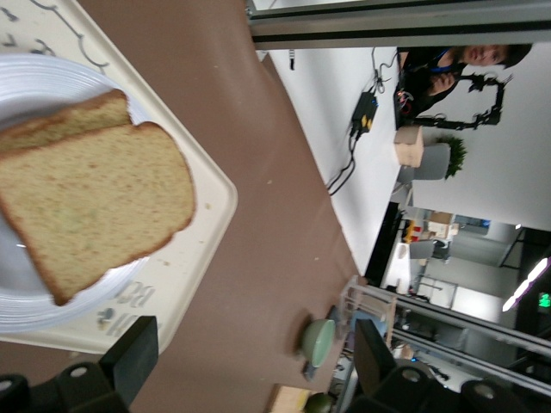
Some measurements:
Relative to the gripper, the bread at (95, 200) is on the left.
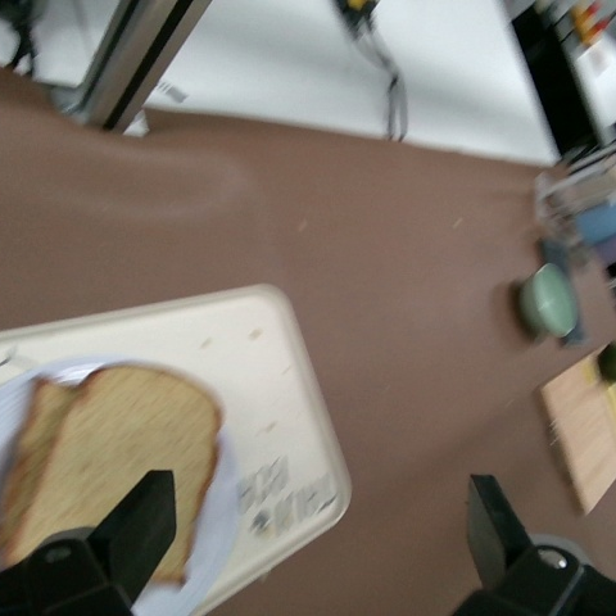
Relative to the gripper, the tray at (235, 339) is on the left.
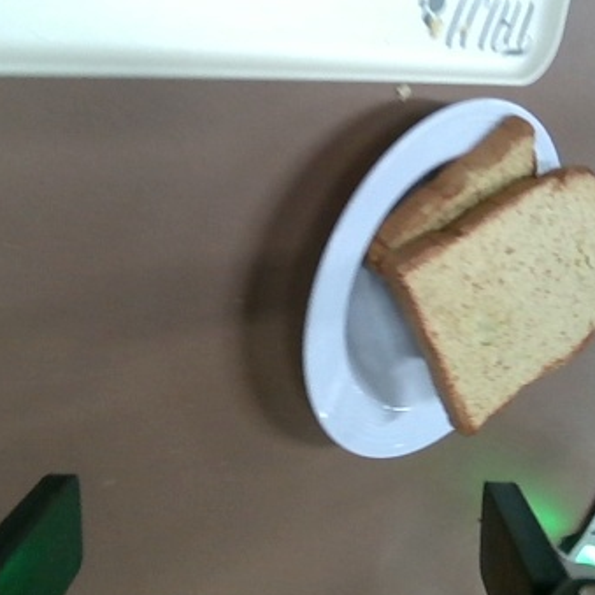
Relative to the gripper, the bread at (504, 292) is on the right.
